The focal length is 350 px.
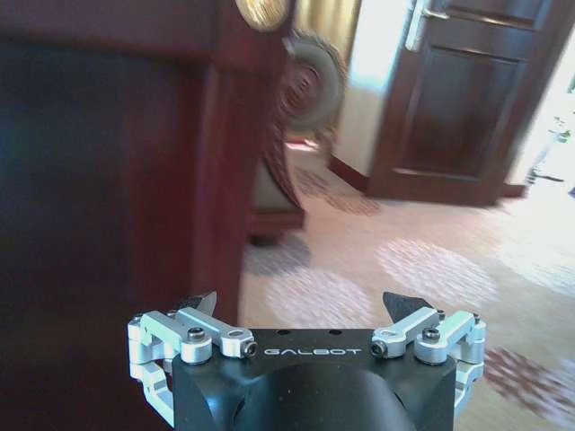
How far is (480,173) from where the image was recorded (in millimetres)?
1990

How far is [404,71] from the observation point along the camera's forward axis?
5.519 feet

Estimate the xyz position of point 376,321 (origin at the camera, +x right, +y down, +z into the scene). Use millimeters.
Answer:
(269, 301, 1013)

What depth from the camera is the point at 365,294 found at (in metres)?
1.126

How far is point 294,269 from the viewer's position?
1.198m

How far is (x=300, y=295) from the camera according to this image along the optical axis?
42.35 inches

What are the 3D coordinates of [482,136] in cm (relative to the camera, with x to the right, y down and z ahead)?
(107.7, -44.4, 188.9)

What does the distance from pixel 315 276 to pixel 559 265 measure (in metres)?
1.160

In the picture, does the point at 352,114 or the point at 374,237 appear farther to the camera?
the point at 352,114

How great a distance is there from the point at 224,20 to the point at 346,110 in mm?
1977

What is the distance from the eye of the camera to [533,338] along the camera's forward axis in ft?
3.460

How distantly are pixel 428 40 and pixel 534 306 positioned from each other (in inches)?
48.17

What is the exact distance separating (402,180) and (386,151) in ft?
0.646

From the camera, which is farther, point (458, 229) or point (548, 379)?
point (458, 229)

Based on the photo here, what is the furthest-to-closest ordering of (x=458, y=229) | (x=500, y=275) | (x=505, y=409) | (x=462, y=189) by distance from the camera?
(x=462, y=189) → (x=458, y=229) → (x=500, y=275) → (x=505, y=409)

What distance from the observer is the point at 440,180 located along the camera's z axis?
1.958 meters

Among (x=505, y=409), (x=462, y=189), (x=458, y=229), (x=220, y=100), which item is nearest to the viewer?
(x=220, y=100)

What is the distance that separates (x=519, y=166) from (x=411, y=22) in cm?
127.1

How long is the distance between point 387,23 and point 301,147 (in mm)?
1039

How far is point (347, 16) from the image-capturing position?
2.418 m

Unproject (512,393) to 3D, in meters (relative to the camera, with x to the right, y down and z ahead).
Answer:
(0.558, 0.430, 0.850)

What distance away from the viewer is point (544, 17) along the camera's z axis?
1.656m

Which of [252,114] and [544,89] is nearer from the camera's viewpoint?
[252,114]
